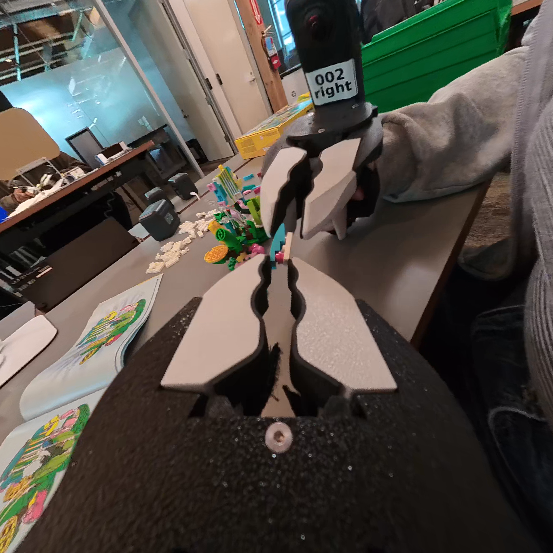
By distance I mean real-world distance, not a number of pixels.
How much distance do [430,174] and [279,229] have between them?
200 mm

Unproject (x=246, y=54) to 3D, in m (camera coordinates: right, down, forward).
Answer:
(-0.550, -4.048, 4.237)

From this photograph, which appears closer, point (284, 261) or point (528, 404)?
point (284, 261)

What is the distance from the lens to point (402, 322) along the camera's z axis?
17.0 centimetres

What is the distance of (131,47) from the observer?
11.470 feet

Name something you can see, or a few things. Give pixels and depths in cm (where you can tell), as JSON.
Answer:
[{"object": "open instruction booklet", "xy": [113, 323], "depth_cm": 32.8}, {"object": "yellow box", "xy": [269, 137]}, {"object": "tall colourful build", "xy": [227, 185], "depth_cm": 30.6}]

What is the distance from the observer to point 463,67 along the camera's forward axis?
15.71 inches

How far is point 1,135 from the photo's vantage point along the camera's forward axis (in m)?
1.129

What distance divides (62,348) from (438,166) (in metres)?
0.532

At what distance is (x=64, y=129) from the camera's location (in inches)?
111.79

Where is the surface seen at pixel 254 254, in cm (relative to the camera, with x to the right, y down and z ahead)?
(-2.9, -2.8, 29.7)

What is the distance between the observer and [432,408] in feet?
0.193

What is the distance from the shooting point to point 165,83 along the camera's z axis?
4214 mm

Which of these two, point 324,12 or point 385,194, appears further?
point 385,194

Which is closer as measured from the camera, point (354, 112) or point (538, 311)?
point (538, 311)

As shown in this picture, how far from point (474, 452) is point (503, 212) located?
1.510 meters

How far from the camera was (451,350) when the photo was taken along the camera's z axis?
235mm

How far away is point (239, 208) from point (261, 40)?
384.6cm
